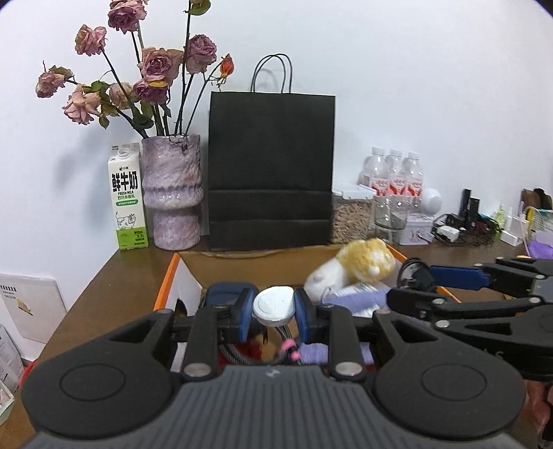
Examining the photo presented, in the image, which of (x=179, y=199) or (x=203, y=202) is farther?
(x=203, y=202)

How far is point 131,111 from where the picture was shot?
0.422 m

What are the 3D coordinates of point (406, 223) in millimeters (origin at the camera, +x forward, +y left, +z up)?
(561, -316, 18)

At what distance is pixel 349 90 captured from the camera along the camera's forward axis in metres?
0.573

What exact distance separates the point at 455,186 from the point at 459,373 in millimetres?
897

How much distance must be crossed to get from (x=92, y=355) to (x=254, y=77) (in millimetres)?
599

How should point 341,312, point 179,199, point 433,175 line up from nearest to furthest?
1. point 341,312
2. point 179,199
3. point 433,175

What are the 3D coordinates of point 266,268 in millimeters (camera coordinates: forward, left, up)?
(387, 12, -56)

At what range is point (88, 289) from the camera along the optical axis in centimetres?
36.2

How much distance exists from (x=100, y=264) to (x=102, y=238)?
8.5 centimetres

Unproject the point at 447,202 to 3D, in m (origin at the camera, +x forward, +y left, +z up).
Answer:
(0.729, -0.587, 0.097)

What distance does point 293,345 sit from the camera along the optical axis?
0.254 meters

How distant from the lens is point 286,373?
0.190 feet

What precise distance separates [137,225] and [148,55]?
358 millimetres

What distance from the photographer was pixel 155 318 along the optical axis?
0.287ft

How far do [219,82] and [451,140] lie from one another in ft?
2.405

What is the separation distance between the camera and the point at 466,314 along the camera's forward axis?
10.2cm

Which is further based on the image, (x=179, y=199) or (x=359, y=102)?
(x=359, y=102)

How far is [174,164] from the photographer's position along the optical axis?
46.2cm

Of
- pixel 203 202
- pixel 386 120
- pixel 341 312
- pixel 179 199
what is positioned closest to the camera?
pixel 341 312

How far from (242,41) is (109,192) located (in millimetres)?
508

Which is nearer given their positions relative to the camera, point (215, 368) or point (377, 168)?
point (215, 368)

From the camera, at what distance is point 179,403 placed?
4.5cm
